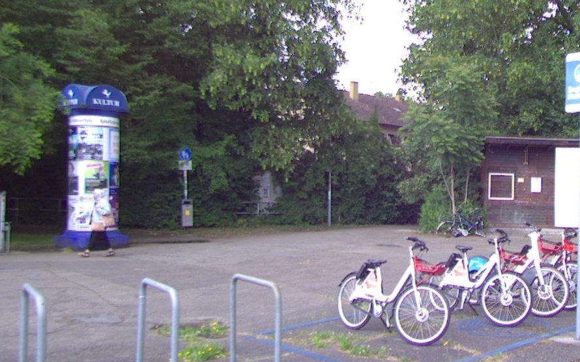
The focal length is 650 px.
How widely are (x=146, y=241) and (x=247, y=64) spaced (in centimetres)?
610

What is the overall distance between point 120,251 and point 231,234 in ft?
20.5

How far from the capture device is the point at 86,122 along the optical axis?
17642 millimetres

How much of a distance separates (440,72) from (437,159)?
273 centimetres

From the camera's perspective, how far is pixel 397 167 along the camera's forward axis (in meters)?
29.7

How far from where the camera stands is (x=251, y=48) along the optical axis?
71.6 feet

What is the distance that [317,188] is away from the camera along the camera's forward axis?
27082 mm

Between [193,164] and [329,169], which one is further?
[329,169]

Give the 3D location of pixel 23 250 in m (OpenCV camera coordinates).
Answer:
(-6.38, 1.65, 17.22)

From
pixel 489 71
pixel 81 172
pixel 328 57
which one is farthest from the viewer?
pixel 328 57

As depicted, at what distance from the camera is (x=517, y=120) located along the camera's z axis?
21.6 m

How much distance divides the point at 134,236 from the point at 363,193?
10203mm

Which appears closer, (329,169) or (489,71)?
(489,71)

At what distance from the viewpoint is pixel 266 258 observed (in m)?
14.7

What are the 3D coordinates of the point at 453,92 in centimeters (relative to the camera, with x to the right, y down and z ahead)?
(456, -240, 1764)

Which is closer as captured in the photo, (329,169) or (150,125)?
(150,125)

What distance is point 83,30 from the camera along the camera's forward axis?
19496 millimetres

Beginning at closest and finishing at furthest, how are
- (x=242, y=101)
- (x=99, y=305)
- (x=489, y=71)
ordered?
(x=99, y=305)
(x=489, y=71)
(x=242, y=101)

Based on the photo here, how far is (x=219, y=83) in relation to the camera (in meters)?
20.6

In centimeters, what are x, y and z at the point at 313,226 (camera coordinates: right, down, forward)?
(100, 176, 2617)

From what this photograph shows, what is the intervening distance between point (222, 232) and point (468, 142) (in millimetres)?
9430

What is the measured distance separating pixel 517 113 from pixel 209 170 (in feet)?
35.0

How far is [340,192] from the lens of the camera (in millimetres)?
27655
